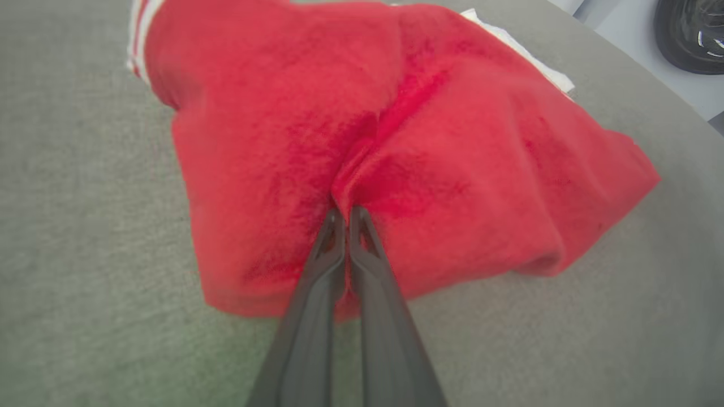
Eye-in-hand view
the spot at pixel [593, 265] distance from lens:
166 millimetres
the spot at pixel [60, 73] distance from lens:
150 millimetres
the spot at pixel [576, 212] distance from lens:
139 millimetres
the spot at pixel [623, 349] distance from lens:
143 millimetres
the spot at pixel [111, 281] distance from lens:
103 millimetres
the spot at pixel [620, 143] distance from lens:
159 millimetres
